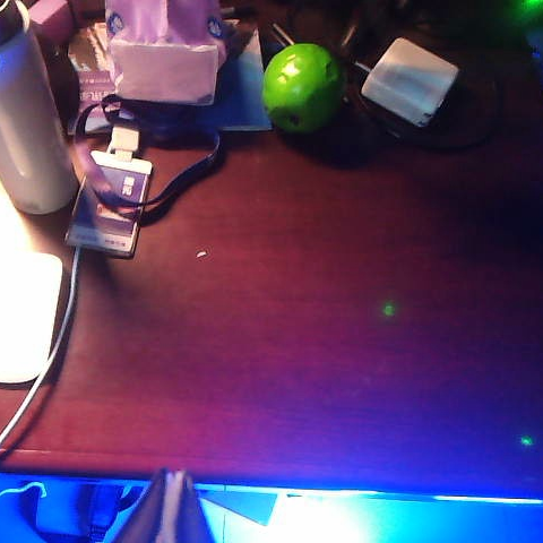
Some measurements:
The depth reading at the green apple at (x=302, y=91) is forty-eight centimetres.
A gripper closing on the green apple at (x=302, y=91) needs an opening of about eight centimetres.
